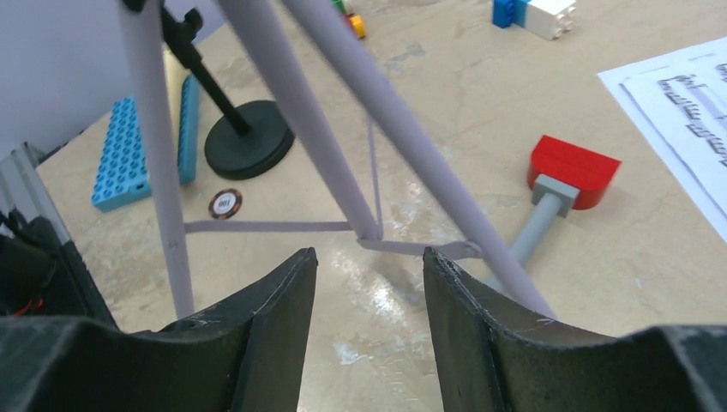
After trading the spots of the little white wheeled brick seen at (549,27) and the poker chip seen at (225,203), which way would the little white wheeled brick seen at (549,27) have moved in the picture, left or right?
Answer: left
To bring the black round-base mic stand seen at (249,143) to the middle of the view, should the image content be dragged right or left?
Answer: right
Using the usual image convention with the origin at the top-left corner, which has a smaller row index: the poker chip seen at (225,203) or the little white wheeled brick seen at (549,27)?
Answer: the little white wheeled brick
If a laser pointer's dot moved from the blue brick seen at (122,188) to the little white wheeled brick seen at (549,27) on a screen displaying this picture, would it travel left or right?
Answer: right
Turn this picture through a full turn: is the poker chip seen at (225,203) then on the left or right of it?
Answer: left
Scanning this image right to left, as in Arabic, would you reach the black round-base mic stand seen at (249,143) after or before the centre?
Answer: after
